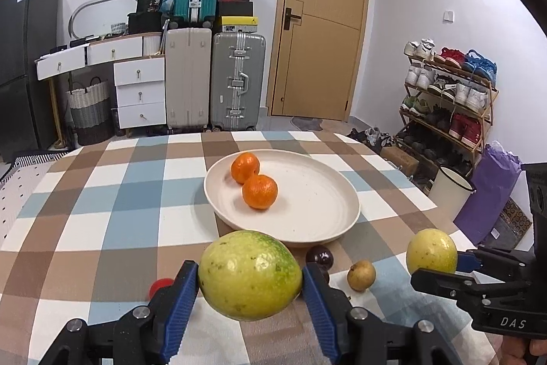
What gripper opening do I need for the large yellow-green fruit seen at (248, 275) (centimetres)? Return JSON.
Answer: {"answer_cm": 4.6}
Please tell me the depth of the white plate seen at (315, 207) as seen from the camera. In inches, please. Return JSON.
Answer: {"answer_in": 11.7}
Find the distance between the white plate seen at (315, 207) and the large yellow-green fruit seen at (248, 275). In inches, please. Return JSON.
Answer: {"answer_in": 8.6}
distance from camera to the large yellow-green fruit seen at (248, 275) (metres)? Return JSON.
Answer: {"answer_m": 0.099}
